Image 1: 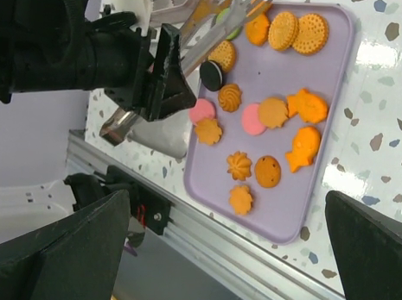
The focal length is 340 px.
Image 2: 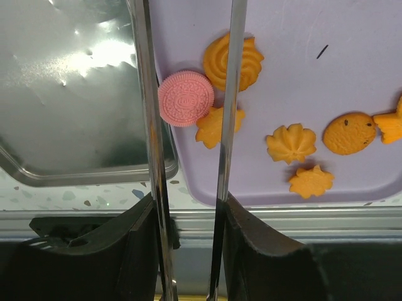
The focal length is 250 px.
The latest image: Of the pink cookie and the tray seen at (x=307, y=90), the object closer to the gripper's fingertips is the pink cookie.
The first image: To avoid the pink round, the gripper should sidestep left.
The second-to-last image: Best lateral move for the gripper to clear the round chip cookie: left.
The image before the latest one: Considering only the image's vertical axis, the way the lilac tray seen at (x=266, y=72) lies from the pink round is up.
